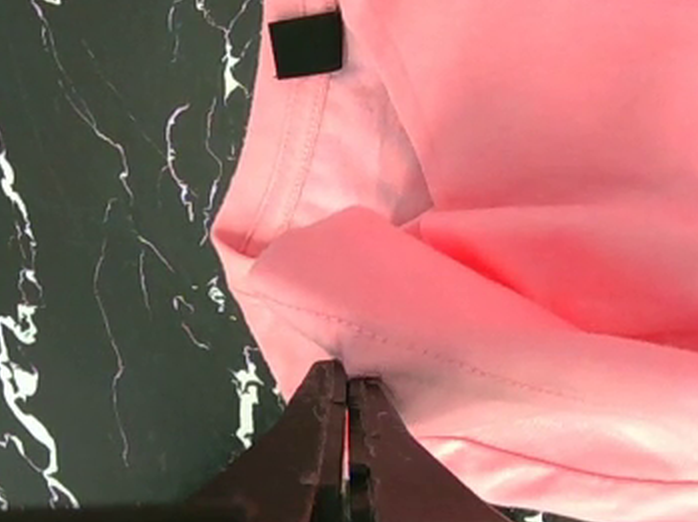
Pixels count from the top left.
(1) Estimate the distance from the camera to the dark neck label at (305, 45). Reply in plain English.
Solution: About 0.215 m from the camera.
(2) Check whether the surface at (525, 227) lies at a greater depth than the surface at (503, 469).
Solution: No
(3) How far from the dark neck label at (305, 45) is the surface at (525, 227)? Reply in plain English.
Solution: Somewhere around 0.078 m.
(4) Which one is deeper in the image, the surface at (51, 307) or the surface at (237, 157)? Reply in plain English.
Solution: The surface at (51, 307), I'd say.
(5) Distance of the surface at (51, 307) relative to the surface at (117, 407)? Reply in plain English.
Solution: Best guess: 0.050 m.
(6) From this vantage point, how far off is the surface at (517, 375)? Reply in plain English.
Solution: 0.167 m from the camera.
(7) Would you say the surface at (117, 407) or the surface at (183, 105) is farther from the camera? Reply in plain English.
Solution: The surface at (117, 407) is further.
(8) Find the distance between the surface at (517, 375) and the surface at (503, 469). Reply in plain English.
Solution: approx 0.074 m
